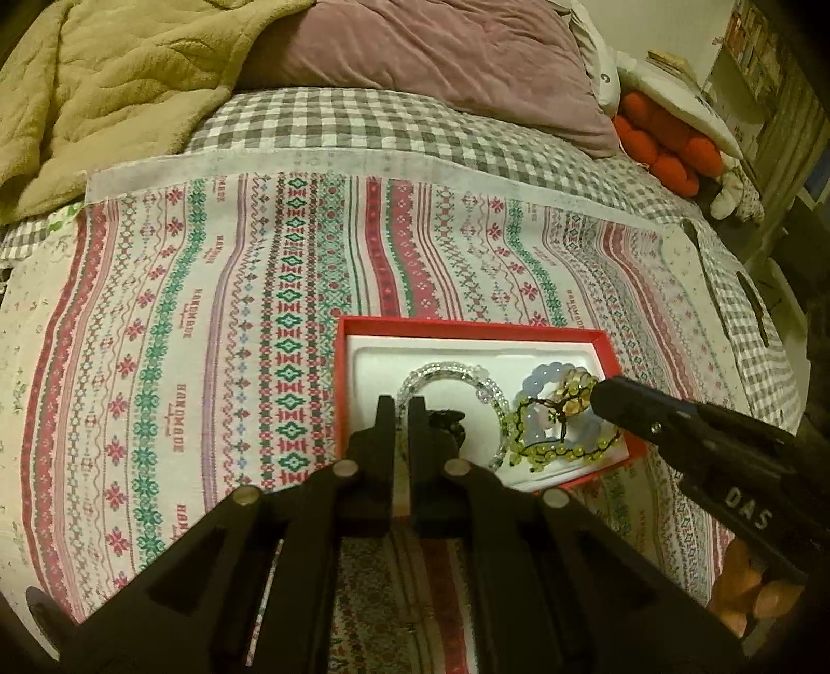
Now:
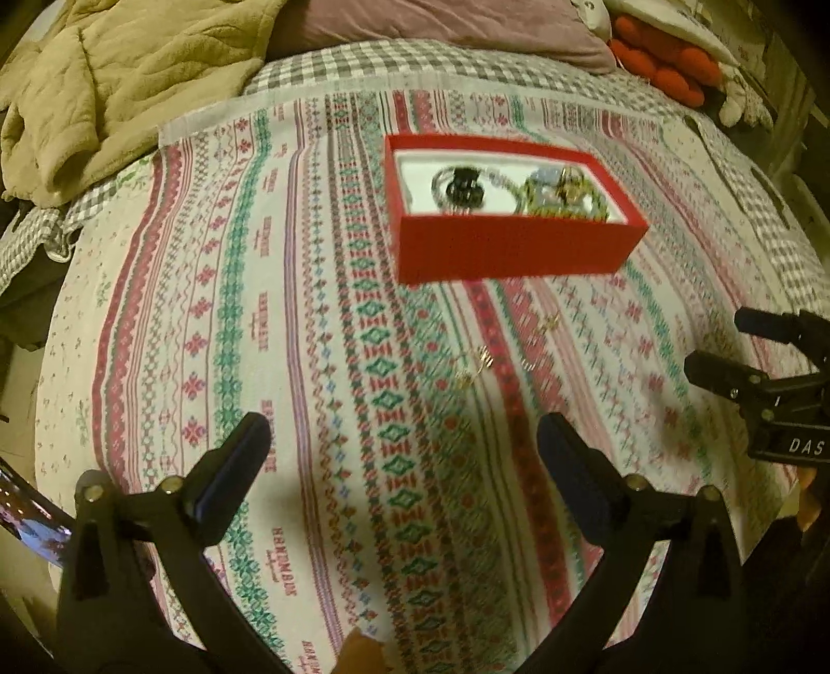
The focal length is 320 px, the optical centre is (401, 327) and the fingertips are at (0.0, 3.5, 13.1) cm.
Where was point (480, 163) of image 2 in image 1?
[464, 356]
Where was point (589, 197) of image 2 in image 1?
[589, 410]
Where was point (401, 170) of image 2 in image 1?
[354, 371]
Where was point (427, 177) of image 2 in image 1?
[388, 387]
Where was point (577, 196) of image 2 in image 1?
[576, 411]
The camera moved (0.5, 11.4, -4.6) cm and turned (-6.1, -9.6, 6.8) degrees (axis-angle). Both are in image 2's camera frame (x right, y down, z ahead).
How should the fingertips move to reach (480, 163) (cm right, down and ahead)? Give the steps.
Same point in image 1: (464, 356)
Lens distortion: too large to triangulate
Depth ≈ 21.1 cm
Right of the camera ≈ 5.8 cm
Down from the camera ≈ -12.2 cm
Offset = (right, down, depth) - fingertips = (5.8, -12.2, 21.1) - (0.0, 3.5, 13.1) = (5.8, -15.7, 8.0) cm
Between the fingers? no
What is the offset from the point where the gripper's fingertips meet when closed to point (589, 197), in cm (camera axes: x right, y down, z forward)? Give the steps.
Same point in image 1: (589, 410)
Lens distortion: too large to triangulate
Depth ≈ 18.6 cm
Right of the camera ≈ 13.4 cm
Down from the camera ≈ -9.2 cm
Offset = (right, down, depth) - fingertips = (13.4, -9.2, 18.6) - (0.0, 3.5, 13.1) = (13.4, -12.7, 5.5) cm
Between the fingers? no
